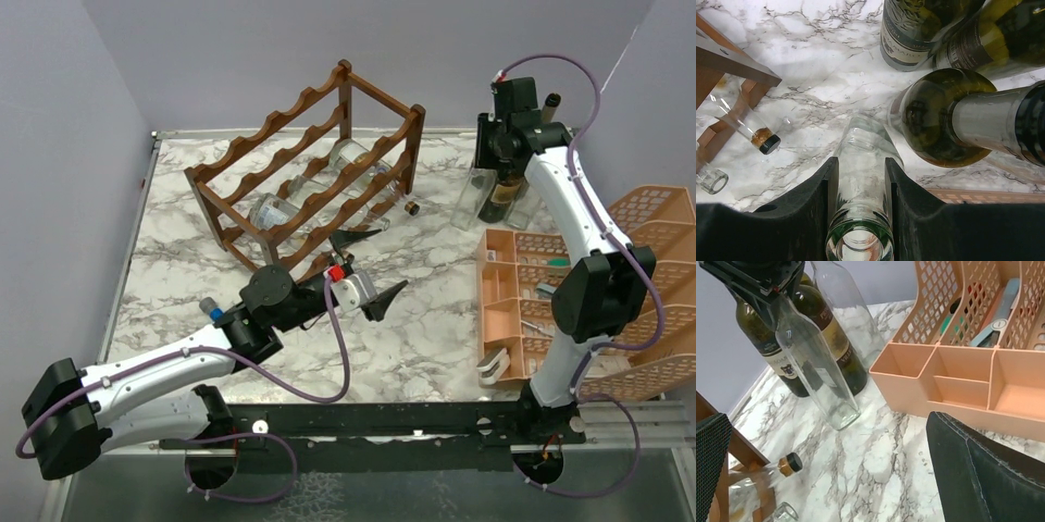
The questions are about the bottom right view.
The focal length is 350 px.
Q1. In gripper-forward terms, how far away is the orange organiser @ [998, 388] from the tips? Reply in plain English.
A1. Estimated 0.185 m.

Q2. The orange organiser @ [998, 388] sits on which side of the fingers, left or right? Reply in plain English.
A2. Right!

